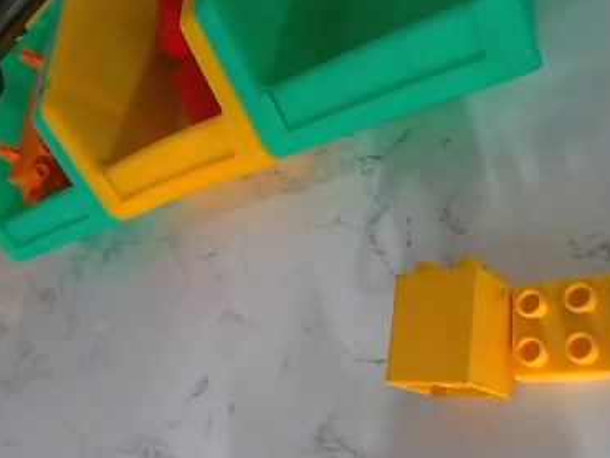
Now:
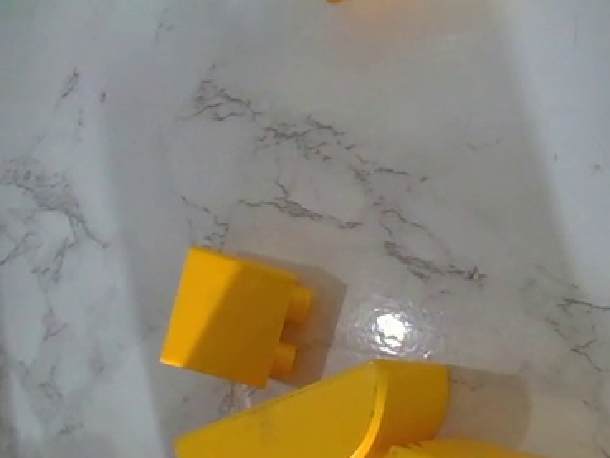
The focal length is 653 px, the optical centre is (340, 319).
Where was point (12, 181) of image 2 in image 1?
[142, 454]
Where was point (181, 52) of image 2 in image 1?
[303, 393]
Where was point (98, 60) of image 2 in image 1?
[227, 374]
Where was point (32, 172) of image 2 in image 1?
[162, 453]
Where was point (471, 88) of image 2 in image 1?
out of view
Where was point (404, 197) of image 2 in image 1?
out of view
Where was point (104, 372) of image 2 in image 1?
out of view
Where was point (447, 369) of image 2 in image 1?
out of view
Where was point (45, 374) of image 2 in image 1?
out of view
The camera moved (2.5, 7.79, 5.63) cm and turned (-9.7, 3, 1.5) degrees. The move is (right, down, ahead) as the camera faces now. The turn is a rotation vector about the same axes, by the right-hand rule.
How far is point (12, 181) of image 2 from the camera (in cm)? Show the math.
Same point in image 1: (142, 454)
Lens distortion: small
With the camera's turn undone = (142, 454) rotated by (9.7, -3, -1.5) degrees = (111, 348)
Parallax in y = 348 − 181 = 167 px
Pixels from centre = 348 − 319 = 29 px
Depth = (focal length × move down − pixels from centre × move ahead) ÷ parallax = (653 × 7.79 − 29 × 5.63) ÷ 167 = (5086.87 − 163.27) ÷ 167 = 4923.6 ÷ 167 = 29.5 cm
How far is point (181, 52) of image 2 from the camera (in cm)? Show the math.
Same point in image 1: (303, 393)
Lens distortion: small
With the camera's turn undone = (303, 393) rotated by (9.7, -3, -1.5) degrees = (269, 284)
Parallax in y = 284 − 52 = 232 px
Pixels from centre = 284 − 319 = -35 px
Depth = (focal length × move down − pixels from centre × move ahead) ÷ parallax = (653 × 7.79 − (-35) × 5.63) ÷ 232 = (5086.87 − (-197.05)) ÷ 232 = 5283.92 ÷ 232 = 22.8 cm
